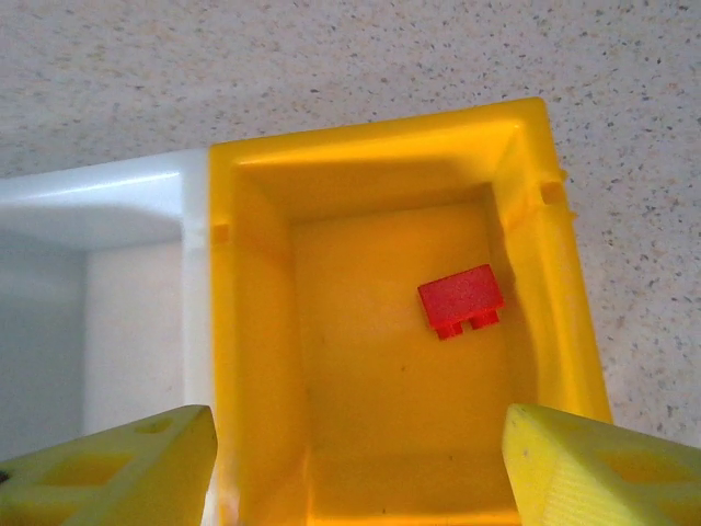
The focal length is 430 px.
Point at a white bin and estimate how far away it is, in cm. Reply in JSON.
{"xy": [110, 285], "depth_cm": 23.5}
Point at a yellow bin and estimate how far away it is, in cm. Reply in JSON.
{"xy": [252, 329], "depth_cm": 15.5}
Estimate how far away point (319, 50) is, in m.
0.248
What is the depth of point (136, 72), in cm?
26.3
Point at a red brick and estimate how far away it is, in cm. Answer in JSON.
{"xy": [460, 299], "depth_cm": 17.7}
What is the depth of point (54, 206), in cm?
17.6
